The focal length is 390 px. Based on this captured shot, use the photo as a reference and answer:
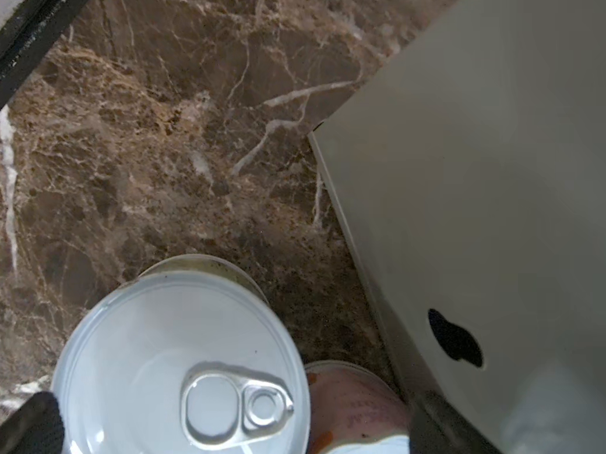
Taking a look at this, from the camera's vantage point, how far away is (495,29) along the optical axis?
0.070 metres

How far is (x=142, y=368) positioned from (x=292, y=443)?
1.91 inches

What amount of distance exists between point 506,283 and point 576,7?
5.3cm

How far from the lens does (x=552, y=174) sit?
72 millimetres

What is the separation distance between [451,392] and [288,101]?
0.124m

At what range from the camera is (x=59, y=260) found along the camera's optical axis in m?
0.159

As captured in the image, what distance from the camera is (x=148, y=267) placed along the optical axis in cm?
16.8

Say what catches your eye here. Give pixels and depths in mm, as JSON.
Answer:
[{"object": "counter wall", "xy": [586, 148], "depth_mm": 65}, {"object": "peach-pink can", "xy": [352, 407], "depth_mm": 141}, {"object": "green can", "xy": [164, 425], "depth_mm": 113}]

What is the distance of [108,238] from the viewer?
16.4 cm

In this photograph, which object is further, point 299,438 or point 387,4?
point 387,4

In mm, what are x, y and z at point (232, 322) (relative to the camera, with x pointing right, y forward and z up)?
(-22, 116, -26)

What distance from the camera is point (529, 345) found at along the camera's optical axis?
95mm

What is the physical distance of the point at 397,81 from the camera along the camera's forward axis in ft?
0.334

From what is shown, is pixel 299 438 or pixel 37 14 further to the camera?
pixel 37 14

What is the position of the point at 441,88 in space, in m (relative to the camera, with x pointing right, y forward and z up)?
(0.028, 0.088, 0.028)

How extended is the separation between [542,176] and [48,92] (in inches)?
7.16

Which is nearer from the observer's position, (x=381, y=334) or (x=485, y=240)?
(x=485, y=240)

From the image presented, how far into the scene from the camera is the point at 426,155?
0.336ft
